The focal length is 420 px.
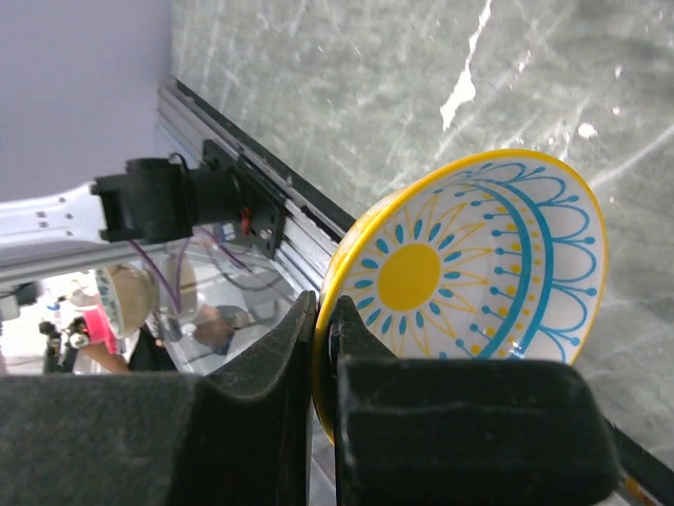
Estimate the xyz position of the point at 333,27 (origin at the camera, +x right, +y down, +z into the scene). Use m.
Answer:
(-0.010, -0.183, 0.340)

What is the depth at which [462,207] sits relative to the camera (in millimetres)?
167

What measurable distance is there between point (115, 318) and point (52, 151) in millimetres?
427

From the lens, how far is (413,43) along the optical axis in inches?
11.12

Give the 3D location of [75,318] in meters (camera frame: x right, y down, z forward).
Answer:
(-0.848, 0.216, 1.289)

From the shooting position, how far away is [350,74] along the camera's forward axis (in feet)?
1.097

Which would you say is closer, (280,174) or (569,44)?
(569,44)

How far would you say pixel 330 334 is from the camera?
0.332ft

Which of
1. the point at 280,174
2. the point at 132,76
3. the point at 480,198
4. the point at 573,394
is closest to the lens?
the point at 573,394

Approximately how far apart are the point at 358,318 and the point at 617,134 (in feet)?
0.573

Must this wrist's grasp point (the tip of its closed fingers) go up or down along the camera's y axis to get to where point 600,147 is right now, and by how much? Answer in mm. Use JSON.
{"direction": "up", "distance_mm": 69}

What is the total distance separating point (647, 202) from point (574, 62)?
0.261 feet

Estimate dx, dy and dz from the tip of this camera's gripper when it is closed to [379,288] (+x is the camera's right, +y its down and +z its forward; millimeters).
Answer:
(18, -1, 26)

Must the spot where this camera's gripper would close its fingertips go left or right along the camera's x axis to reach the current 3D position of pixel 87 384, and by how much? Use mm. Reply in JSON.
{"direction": "left", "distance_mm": 18}

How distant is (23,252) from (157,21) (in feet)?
1.373

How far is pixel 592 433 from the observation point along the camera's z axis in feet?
0.105

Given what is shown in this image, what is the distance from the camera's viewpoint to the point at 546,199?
159 mm

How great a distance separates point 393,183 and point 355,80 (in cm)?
9.0

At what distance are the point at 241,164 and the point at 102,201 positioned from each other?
157mm

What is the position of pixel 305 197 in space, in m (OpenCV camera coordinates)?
(-0.040, -0.054, 0.425)

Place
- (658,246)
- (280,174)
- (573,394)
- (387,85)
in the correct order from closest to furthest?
(573,394) < (658,246) < (387,85) < (280,174)

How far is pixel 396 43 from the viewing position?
294 mm

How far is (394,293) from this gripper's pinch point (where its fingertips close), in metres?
0.039

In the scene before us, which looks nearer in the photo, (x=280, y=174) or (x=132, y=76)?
(x=280, y=174)

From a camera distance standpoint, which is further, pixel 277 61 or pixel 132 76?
pixel 132 76

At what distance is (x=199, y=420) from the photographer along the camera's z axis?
0.105 feet

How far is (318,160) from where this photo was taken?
389 mm
